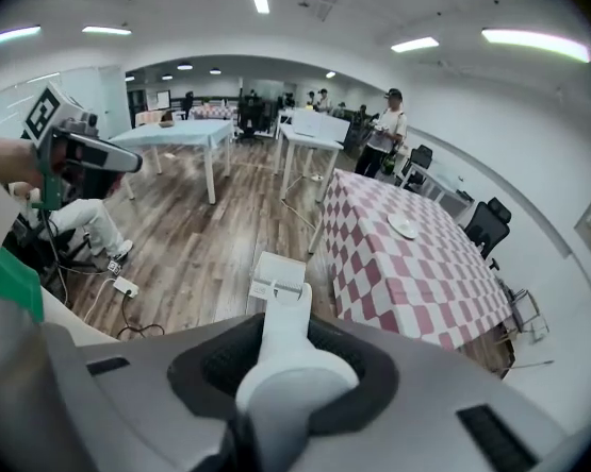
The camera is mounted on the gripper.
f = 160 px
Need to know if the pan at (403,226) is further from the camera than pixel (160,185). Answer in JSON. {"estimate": false}
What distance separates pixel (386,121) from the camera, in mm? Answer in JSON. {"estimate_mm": 1801}
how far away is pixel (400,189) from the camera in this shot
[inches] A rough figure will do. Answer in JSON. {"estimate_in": 41}
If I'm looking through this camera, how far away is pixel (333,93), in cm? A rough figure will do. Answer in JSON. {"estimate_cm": 422}
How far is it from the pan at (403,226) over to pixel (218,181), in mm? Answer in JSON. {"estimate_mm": 2174}
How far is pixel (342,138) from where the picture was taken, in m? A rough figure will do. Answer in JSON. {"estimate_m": 1.66}
